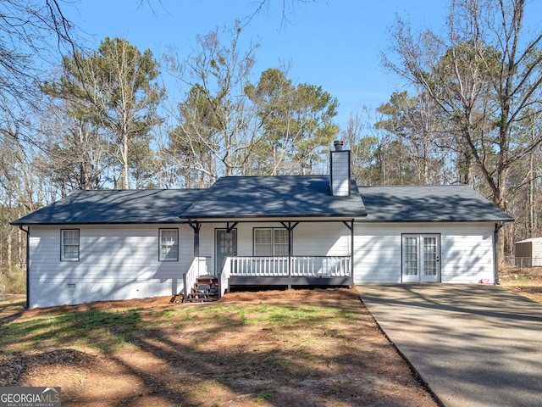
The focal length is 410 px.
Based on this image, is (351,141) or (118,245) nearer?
(118,245)

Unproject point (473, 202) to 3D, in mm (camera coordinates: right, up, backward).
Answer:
(7925, 50, -16156)

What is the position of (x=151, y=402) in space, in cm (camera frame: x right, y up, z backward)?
(-135, -224, -467)

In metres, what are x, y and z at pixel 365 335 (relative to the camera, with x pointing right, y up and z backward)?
(1.69, -2.36, -7.42)

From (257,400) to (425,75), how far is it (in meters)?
20.7

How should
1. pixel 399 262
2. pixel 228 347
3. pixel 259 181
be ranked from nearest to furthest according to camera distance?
pixel 228 347 → pixel 399 262 → pixel 259 181

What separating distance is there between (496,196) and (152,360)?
18.1m

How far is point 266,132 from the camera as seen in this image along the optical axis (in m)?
28.7

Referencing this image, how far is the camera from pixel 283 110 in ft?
98.4

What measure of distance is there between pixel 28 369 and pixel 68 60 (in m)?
4.66

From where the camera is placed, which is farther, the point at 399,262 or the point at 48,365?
the point at 399,262

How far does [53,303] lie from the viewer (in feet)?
51.0

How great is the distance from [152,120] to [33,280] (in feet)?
47.9

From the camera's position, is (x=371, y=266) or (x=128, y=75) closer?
(x=371, y=266)

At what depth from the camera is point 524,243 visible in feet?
89.0

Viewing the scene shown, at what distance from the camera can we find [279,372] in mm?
5504

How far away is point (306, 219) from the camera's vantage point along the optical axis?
45.9 ft

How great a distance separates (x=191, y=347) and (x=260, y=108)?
74.2ft

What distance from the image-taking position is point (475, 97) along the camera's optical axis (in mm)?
19891

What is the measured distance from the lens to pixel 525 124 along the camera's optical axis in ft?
75.3

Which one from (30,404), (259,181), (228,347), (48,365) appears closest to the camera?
(30,404)

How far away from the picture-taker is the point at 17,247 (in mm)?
40031

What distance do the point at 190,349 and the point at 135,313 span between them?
13.7 ft
